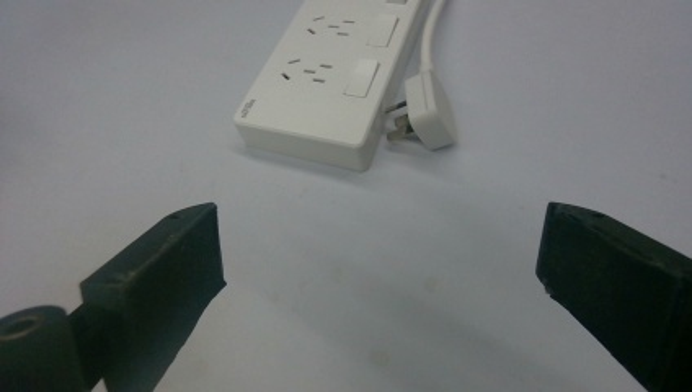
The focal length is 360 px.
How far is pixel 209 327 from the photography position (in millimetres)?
181

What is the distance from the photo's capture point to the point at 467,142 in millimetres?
211

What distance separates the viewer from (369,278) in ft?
0.594

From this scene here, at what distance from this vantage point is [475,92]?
0.749ft

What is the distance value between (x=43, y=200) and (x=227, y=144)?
0.134m

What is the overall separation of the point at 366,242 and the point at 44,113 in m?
0.292

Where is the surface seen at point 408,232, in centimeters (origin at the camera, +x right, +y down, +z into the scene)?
(3.4, 2.0, 18.9)

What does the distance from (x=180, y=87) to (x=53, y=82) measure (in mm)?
131

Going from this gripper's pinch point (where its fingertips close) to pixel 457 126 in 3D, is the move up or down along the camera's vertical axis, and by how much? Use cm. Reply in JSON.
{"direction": "up", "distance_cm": 4.9}

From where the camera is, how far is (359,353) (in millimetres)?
165

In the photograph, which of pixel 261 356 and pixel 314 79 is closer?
pixel 261 356

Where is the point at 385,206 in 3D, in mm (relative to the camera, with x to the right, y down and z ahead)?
(23, 6, 199)

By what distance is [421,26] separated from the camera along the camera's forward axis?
0.829 feet

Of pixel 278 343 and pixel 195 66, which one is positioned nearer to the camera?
pixel 278 343

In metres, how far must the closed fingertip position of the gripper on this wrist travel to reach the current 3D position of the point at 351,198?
0.093

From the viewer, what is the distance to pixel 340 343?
0.168m

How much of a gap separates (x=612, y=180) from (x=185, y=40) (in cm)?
33.2

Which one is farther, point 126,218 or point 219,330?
point 126,218

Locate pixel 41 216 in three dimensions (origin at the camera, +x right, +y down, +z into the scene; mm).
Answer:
(-203, 14, 236)

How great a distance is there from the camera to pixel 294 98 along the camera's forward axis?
0.712 feet

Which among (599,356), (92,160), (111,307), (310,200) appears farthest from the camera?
(92,160)

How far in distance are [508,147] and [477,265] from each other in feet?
0.245

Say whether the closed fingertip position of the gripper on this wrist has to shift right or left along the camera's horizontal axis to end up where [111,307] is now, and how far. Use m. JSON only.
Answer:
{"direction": "left", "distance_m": 0.049}

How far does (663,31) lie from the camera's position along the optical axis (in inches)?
8.95

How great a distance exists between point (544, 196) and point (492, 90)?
0.079 m

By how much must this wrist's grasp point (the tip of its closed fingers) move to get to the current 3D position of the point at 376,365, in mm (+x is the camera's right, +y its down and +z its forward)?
(5, 71, 49)

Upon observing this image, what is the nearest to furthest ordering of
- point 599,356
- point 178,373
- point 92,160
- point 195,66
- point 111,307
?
point 111,307, point 599,356, point 178,373, point 92,160, point 195,66
